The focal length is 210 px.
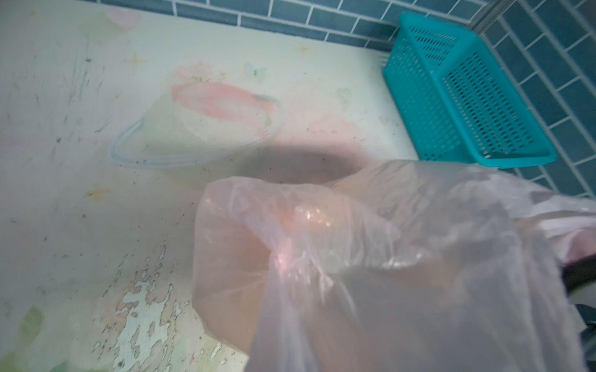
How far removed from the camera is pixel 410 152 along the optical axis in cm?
45.6

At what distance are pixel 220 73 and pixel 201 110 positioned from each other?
0.091 meters

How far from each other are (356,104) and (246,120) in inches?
9.97

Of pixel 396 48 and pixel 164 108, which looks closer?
pixel 164 108

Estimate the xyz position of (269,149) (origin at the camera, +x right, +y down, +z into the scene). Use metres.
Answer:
(-0.035, -0.084, 0.355)

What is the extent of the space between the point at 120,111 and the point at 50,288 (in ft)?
0.743

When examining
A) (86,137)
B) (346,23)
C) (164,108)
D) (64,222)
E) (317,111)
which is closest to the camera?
(64,222)

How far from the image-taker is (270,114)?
38.2 cm

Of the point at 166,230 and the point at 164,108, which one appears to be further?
the point at 164,108

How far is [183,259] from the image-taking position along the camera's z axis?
26.3 centimetres

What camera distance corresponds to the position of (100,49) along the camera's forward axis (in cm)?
33.3

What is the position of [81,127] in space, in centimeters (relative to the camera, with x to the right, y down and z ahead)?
(-28.3, -9.6, 28.3)

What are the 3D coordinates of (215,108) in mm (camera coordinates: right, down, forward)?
(-127, -149, 353)

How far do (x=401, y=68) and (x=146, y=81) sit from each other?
1.643 ft

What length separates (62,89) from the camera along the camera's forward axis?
0.965 ft

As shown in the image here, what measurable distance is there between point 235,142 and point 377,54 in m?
0.479

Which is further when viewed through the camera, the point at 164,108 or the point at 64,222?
the point at 164,108

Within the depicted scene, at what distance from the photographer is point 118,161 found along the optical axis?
0.924 feet

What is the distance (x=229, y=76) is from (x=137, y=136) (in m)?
0.188

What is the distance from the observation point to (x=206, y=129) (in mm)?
335

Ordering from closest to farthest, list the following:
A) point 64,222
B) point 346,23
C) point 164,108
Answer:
point 64,222
point 164,108
point 346,23

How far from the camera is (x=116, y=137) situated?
0.957 feet

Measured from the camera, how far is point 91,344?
213 millimetres
